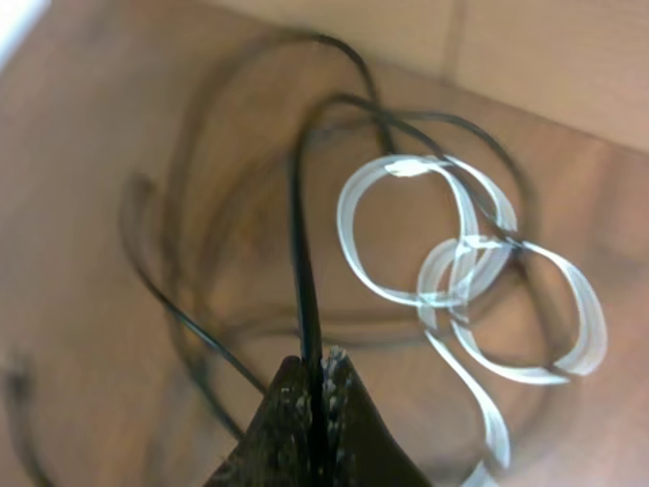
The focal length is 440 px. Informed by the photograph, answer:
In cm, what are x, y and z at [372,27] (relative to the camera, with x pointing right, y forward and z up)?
(3.6, 32.7, 16.1)

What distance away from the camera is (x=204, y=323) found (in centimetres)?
31.8

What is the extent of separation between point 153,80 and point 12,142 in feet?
0.50

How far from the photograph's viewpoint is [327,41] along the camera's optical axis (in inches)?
14.52

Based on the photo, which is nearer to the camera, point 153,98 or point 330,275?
point 330,275

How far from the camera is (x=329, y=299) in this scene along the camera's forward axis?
1.005 feet

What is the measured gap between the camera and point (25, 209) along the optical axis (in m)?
0.38

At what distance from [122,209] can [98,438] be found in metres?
0.18

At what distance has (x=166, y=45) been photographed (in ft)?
1.34

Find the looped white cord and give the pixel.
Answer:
(399,165)

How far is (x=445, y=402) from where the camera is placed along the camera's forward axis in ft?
0.90

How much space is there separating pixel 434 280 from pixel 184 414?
0.20 meters

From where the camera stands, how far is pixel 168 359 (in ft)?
1.03

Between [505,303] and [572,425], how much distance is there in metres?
0.08

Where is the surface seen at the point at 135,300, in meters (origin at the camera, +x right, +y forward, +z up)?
(-0.146, 0.334, -0.044)

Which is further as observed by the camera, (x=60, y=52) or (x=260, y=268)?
(x=60, y=52)

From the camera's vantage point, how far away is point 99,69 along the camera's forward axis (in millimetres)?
415

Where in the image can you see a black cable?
(300, 257)

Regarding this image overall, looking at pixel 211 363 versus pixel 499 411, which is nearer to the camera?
pixel 499 411
